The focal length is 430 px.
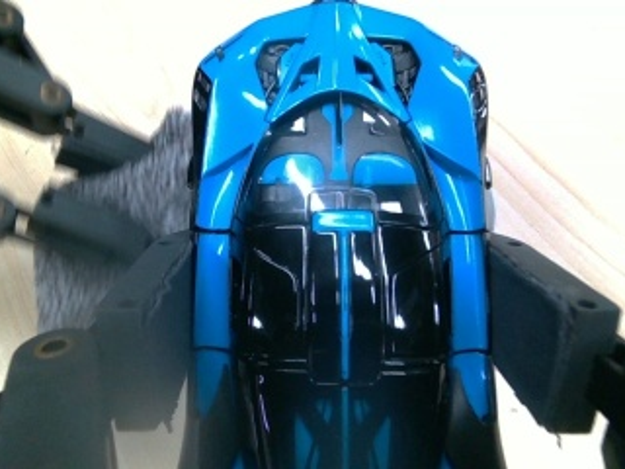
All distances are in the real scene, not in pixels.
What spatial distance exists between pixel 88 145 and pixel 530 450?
18.3 cm

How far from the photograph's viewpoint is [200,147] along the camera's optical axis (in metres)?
0.08

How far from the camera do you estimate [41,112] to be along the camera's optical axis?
0.11 meters

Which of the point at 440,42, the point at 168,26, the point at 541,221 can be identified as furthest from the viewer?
the point at 168,26

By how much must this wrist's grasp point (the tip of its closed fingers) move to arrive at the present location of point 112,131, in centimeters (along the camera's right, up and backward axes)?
(-6.3, 3.6, -0.9)

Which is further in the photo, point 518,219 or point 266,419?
point 518,219

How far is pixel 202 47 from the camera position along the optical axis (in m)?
0.24

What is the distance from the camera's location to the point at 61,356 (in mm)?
56

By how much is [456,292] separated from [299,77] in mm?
53

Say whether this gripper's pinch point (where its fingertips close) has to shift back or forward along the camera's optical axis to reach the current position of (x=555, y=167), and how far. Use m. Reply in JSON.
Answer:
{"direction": "forward", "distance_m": 0.087}

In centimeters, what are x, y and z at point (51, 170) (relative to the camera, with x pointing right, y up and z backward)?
(-13.9, 3.4, -21.9)

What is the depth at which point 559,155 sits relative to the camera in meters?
0.20

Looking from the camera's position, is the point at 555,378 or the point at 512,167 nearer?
the point at 555,378

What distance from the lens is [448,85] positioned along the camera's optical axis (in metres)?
0.09

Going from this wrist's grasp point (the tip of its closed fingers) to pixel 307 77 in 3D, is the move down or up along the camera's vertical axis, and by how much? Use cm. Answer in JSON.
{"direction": "up", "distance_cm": 3.9}

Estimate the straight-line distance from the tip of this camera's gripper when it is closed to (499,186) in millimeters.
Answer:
121

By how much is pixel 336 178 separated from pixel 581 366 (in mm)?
50

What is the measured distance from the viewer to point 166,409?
0.227 ft

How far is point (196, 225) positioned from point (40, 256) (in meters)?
0.06

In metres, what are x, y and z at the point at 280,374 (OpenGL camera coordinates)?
(-0.006, -0.026, -0.078)

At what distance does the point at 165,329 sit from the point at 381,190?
45 mm

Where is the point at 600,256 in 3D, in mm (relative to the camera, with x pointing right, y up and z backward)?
(121, -9, -183)

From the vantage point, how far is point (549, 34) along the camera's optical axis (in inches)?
8.94

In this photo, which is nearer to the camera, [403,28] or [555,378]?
[555,378]

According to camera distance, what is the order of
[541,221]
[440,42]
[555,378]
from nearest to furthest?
1. [555,378]
2. [440,42]
3. [541,221]

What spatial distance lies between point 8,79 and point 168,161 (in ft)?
0.15

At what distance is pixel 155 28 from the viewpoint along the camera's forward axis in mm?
251
